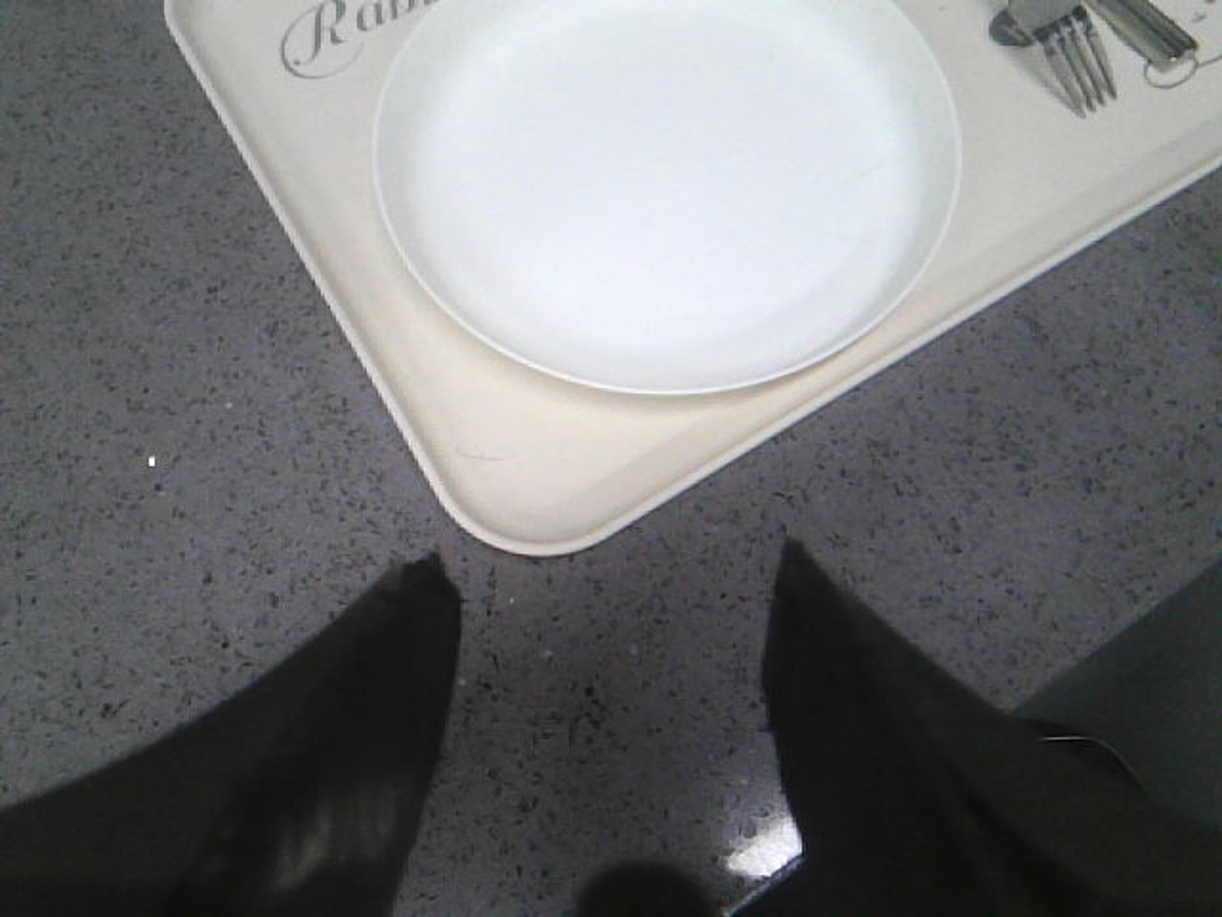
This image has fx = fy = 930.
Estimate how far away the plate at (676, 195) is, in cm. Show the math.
True size ≈ 17.9 cm
Edges: (379, 196), (955, 196)
Size in pixels = 955 − 379 = 576 px
Depth = focal length × true size ÷ size in pixels = 930 × 17.9 ÷ 576 = 28.9 cm
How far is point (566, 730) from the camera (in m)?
0.248
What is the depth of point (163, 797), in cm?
6.9
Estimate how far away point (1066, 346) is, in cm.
28.8
